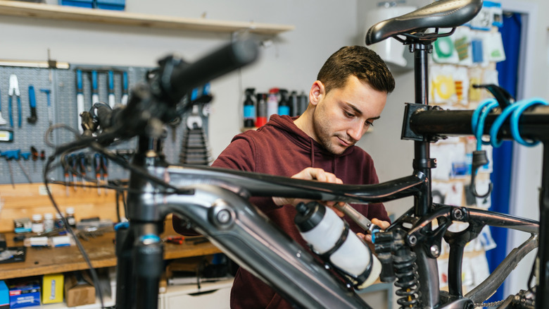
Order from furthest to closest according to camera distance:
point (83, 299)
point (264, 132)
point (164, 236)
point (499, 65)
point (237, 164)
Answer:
point (499, 65) > point (164, 236) > point (83, 299) > point (264, 132) > point (237, 164)

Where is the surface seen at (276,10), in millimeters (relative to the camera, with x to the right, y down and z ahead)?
(18, -1035, 3225)

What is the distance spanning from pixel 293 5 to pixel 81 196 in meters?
1.96

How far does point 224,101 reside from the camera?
10.2 ft

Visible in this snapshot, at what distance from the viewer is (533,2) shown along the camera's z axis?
3.29 m

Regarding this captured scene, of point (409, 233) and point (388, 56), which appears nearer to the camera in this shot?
point (409, 233)

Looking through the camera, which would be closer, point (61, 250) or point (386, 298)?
point (61, 250)

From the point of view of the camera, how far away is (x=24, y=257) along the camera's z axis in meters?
2.09

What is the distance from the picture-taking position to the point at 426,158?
0.91 m

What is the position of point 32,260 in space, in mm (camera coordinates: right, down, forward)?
(-1132, 495, 2084)

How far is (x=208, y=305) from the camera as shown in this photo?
2.41m

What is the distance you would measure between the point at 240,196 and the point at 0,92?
2.40 m

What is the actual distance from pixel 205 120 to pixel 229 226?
7.94 ft

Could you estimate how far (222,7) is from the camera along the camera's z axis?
308 cm

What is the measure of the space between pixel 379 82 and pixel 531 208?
286cm

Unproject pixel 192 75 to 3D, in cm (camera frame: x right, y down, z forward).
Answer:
(-9, -9, 49)

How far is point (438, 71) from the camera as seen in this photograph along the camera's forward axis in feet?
8.79

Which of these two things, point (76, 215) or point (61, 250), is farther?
point (76, 215)

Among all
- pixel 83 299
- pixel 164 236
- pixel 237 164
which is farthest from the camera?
pixel 164 236

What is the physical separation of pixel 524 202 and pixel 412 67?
145cm

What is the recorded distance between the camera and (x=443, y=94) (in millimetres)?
2678

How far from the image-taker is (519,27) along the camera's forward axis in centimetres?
328

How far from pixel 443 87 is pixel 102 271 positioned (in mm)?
2221
